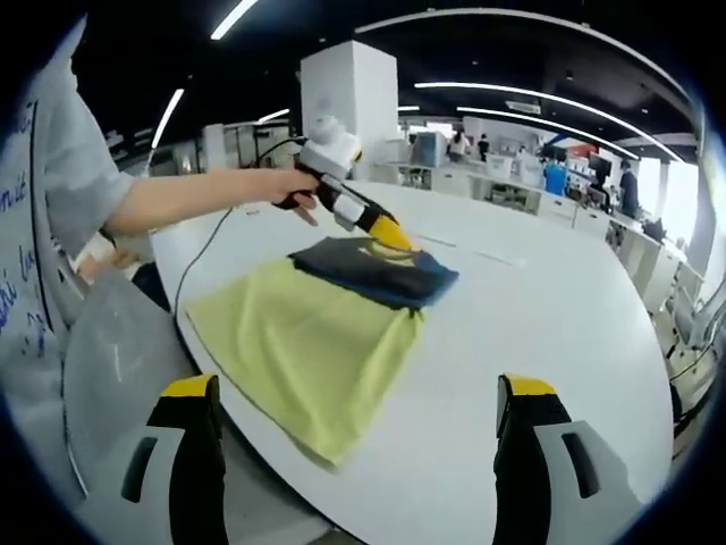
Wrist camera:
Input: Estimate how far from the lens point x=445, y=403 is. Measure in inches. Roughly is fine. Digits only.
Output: 9
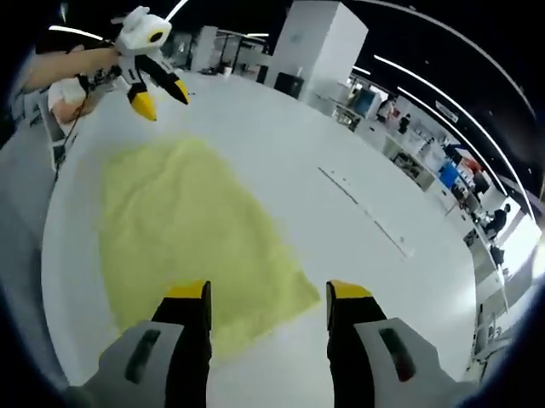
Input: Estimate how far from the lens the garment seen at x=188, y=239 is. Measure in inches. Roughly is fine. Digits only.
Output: 8
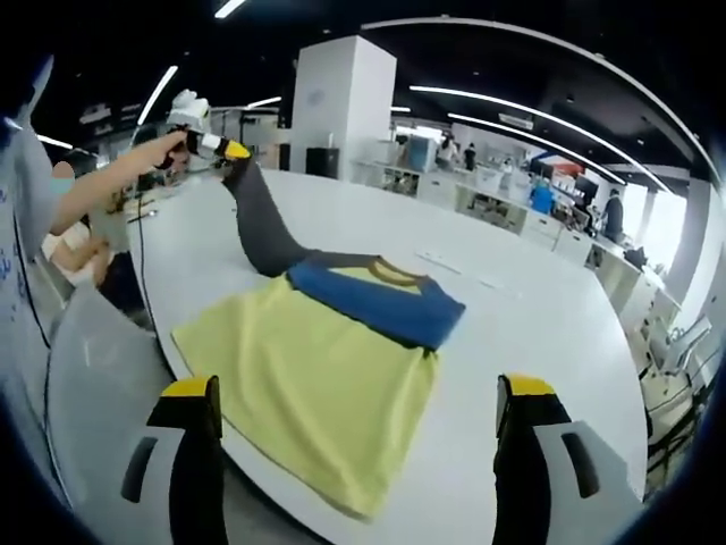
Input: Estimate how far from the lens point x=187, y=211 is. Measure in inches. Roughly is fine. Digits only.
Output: 31
